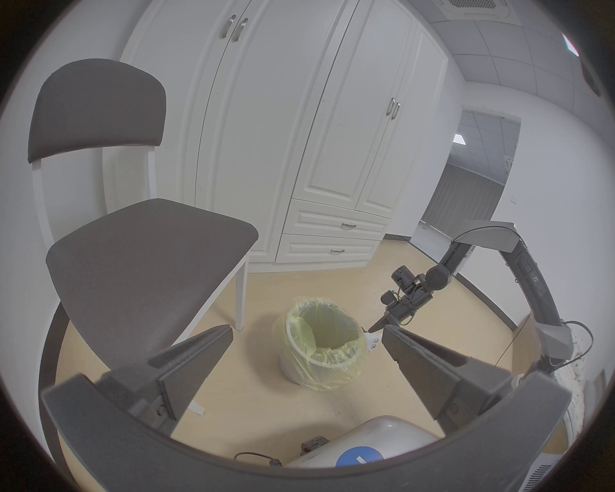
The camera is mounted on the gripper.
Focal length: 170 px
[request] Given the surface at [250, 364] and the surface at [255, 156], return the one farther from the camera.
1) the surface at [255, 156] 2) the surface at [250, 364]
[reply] 1
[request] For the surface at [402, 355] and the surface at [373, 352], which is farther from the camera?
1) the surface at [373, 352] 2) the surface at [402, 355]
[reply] 1
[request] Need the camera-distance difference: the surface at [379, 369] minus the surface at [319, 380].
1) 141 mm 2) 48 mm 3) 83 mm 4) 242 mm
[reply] 4
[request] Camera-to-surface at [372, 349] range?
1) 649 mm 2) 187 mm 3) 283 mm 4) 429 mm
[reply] 1
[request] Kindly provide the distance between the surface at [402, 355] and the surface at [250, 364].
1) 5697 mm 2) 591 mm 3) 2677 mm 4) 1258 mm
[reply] 2
